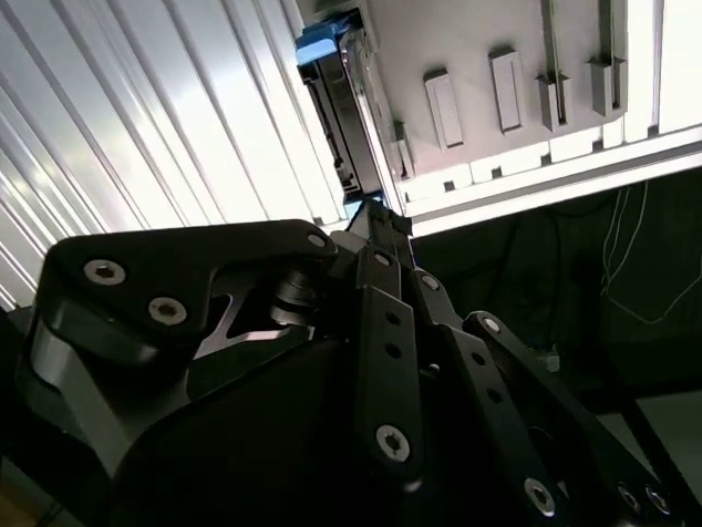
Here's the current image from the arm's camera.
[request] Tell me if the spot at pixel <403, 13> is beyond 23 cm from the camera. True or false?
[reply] True
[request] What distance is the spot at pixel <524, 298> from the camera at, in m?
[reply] 1.427 m
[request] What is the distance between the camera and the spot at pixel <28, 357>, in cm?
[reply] 7.7 cm
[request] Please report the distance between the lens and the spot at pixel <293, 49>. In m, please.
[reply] 0.320 m
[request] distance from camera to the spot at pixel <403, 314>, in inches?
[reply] 3.9 in
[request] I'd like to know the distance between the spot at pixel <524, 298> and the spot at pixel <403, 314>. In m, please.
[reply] 1.442 m
